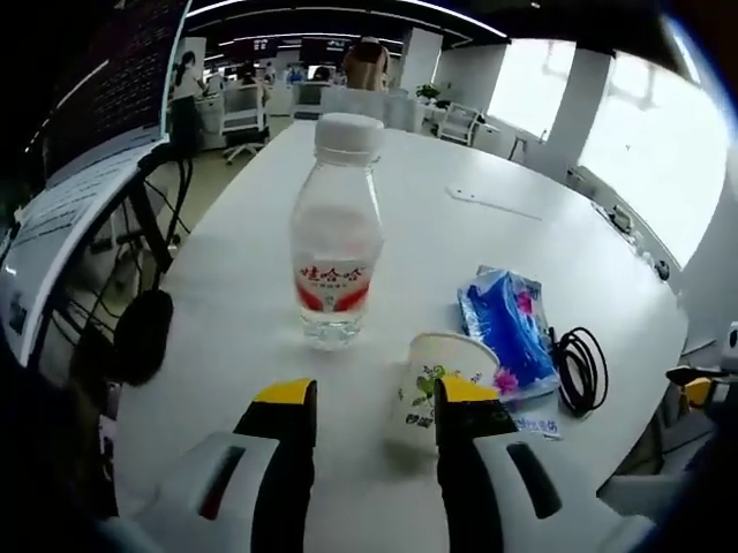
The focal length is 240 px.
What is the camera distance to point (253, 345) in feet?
0.624

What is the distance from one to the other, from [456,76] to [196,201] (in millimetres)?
5783

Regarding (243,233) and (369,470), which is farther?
(243,233)

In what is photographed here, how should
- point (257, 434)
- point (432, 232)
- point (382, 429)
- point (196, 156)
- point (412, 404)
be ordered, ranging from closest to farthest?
1. point (257, 434)
2. point (412, 404)
3. point (382, 429)
4. point (432, 232)
5. point (196, 156)

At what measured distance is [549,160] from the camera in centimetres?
123.1

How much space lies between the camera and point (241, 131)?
200.5 cm

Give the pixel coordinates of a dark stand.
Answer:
(144, 334)

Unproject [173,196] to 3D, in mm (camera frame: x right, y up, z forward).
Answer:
(-1924, 743, 1630)

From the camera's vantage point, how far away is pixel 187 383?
147mm

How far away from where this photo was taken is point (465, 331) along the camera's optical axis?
22.4cm

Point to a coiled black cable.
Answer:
[580,369]

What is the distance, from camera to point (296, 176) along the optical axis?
42.4cm

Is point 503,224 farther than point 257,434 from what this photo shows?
Yes

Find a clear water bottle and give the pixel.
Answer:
[334, 248]

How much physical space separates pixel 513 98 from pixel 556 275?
14.222 ft

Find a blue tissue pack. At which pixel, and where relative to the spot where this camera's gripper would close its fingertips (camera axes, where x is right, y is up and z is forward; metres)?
(505, 328), offset (0.133, -0.004, 0.091)

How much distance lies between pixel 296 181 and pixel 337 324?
339 mm

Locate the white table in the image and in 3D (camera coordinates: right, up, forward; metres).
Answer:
[461,248], at (0.129, 0.039, 0.348)

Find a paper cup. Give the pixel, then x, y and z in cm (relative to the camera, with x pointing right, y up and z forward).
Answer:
(419, 379), at (2.8, -6.8, 14.6)

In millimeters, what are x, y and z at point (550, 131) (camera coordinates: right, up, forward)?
(2343, 1912, 2206)

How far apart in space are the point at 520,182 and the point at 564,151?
2.530m

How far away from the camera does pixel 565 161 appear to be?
4.012 feet

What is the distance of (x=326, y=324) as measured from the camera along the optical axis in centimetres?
16.8
